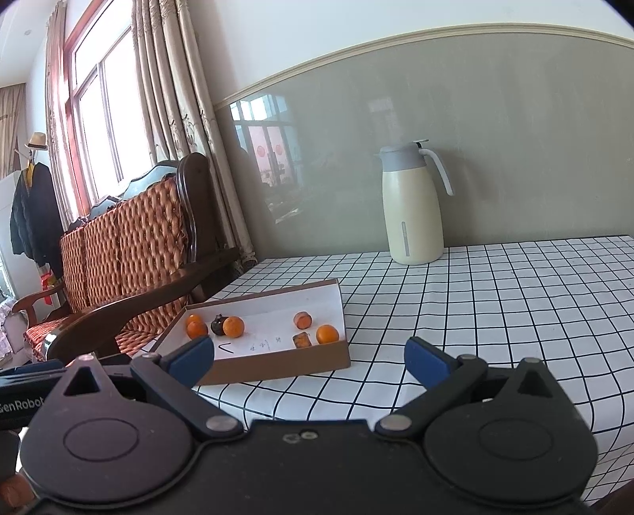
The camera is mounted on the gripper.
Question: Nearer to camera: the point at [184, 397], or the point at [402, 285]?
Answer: The point at [184, 397]

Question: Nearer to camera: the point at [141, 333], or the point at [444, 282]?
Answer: The point at [444, 282]

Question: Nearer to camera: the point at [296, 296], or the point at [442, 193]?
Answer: The point at [296, 296]

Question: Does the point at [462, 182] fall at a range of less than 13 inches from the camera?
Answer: No

